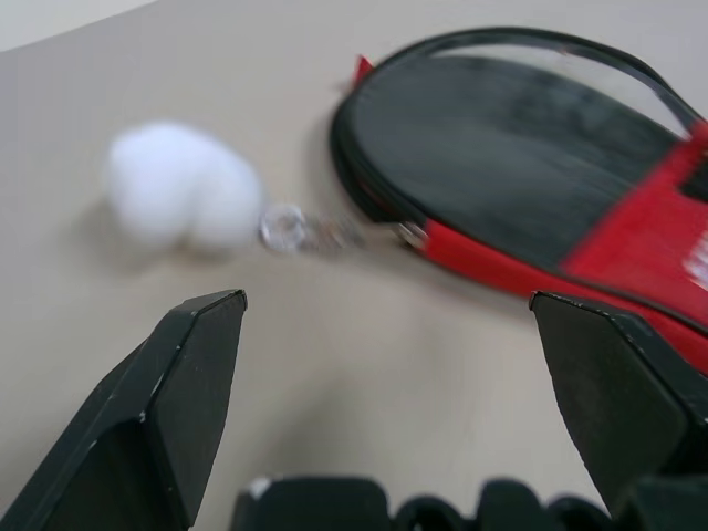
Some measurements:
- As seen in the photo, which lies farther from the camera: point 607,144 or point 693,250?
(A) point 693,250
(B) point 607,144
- (B)
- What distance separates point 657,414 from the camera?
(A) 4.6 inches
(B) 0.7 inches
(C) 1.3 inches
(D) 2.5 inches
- (D)
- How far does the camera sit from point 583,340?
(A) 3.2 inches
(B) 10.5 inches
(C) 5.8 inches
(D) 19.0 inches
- (A)
